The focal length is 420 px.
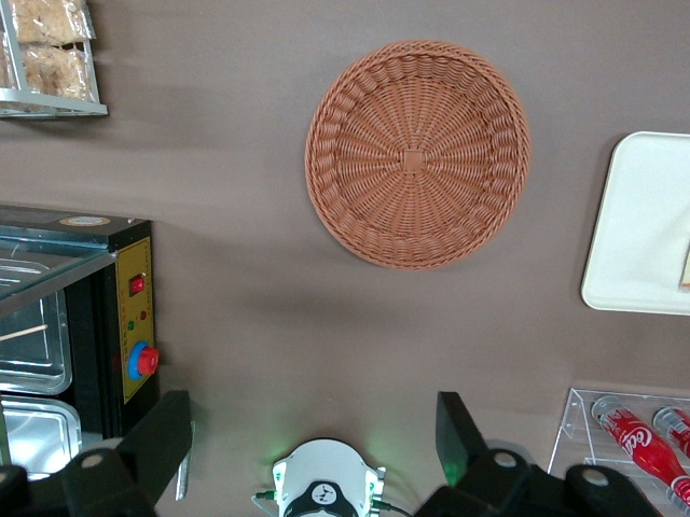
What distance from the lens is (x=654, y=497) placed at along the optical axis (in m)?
0.75

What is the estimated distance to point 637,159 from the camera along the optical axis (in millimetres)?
589

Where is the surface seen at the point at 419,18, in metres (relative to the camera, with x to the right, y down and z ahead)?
(0.095, -0.324, 0.548)

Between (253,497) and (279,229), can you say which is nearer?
(279,229)

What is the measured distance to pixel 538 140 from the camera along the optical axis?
0.59 m

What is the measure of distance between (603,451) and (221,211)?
0.76 meters

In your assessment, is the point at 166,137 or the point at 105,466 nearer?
the point at 105,466

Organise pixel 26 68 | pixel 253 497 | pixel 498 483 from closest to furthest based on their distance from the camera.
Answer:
pixel 498 483
pixel 26 68
pixel 253 497

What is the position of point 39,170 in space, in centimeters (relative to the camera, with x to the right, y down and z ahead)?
(-45.7, -13.9, 61.5)

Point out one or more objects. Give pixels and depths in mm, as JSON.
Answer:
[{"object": "basket", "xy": [418, 155], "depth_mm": 583}]

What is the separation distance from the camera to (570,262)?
635 millimetres

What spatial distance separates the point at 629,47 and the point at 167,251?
71.1cm

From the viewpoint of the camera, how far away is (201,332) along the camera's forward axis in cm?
68.2

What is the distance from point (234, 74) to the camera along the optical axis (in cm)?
57.3

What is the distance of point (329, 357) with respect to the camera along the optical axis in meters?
0.69

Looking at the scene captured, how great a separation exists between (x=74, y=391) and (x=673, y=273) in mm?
896

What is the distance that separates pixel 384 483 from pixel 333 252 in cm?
44.2

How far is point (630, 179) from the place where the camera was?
0.60 m
